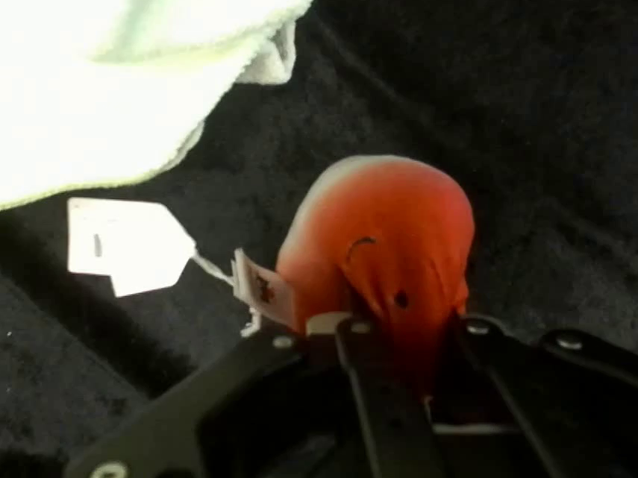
Can you see whether pixel (418, 264) or pixel (492, 273) is farther from the camera? -> pixel (492, 273)
What's the range from the camera to pixel (19, 394) in inches? -> 9.6
What's the camera-distance offset of pixel (221, 287) beyond pixel (266, 12) in inches? -> 3.4
